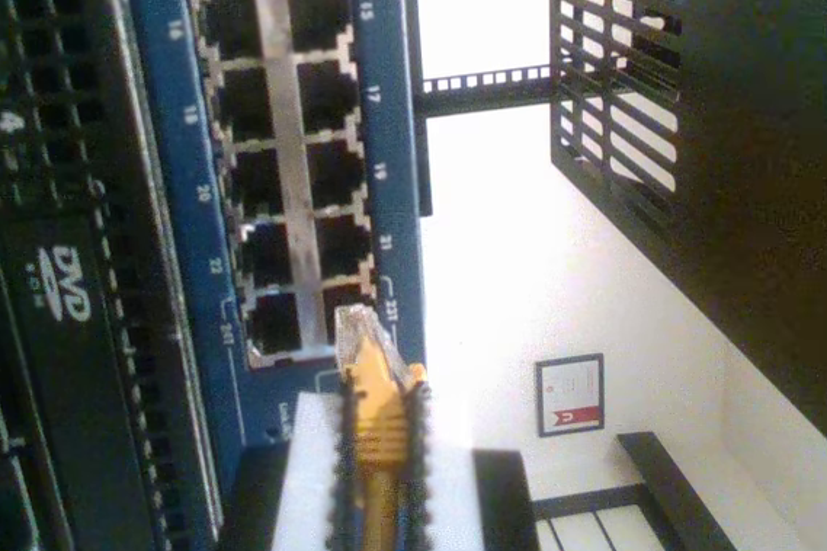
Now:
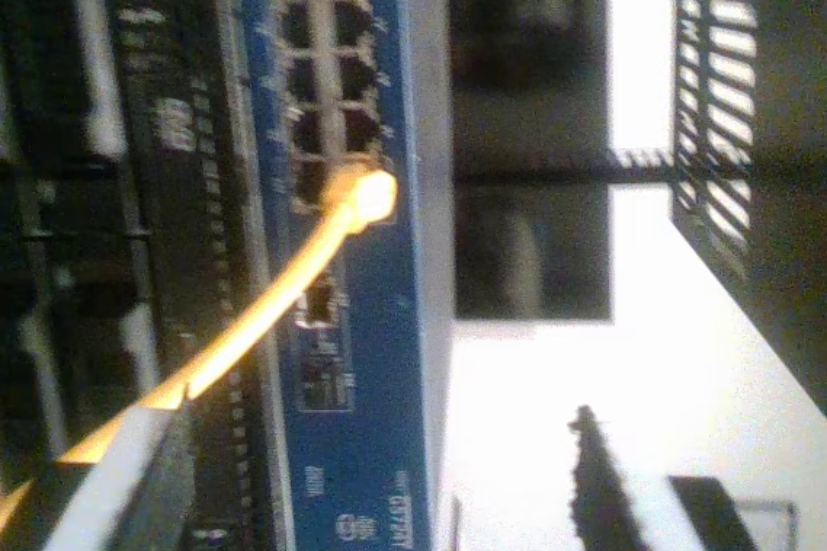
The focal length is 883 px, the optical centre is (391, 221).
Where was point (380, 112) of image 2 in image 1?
[371, 215]
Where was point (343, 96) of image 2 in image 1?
[318, 200]
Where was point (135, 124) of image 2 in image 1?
[4, 290]
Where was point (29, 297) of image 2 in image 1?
out of view
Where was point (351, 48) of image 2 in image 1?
[331, 132]
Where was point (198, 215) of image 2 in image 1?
[115, 407]
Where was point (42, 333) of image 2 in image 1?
out of view
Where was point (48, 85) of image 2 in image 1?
out of view
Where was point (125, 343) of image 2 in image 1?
out of view
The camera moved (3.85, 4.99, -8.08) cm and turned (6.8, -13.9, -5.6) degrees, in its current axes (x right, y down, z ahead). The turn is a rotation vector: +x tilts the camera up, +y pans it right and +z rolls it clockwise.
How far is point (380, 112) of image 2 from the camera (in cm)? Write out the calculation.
In image 1: (371, 215)
Lens distortion: small
Corrected for the turn = (371, 215) rotated by (-6.8, 13.9, 5.6) degrees = (584, 330)
Disparity in y = 330 − 112 = 218 px
Pixels from centre = 330 − 221 = 109 px
Depth = (focal length × move down − pixels from centre × move ahead) ÷ disparity = (883 × 4.99 − 109 × (-8.08)) ÷ 218 = (4406.17 − (-880.72)) ÷ 218 = 5286.89 ÷ 218 = 24.3 cm
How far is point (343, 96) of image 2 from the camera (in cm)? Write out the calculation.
In image 1: (318, 200)
Lens distortion: small
Corrected for the turn = (318, 200) rotated by (-6.8, 13.9, 5.6) degrees = (531, 309)
Disparity in y = 309 − 96 = 213 px
Pixels from centre = 309 − 221 = 88 px
Depth = (focal length × move down − pixels from centre × move ahead) ÷ disparity = (883 × 4.99 − 88 × (-8.08)) ÷ 213 = (4406.17 − (-711.04)) ÷ 213 = 5117.21 ÷ 213 = 24.0 cm
